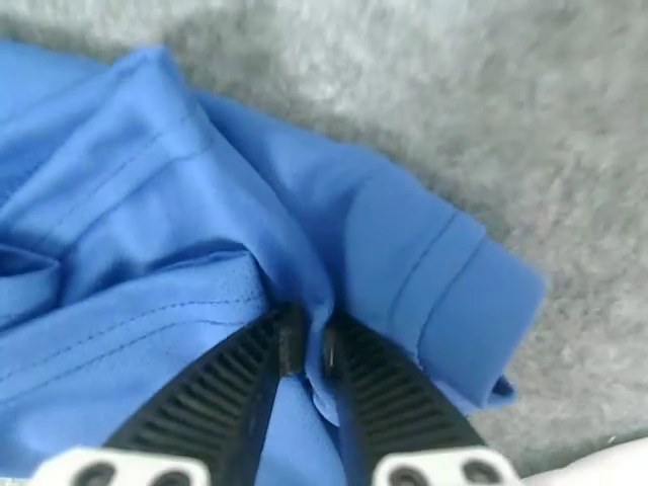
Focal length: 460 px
the surface at column 505, row 115 z-depth: 107 mm
distance the surface at column 505, row 115 to the surface at column 360, row 122: 34 mm
range the surface at column 616, row 336 to the surface at column 557, row 253: 34 mm
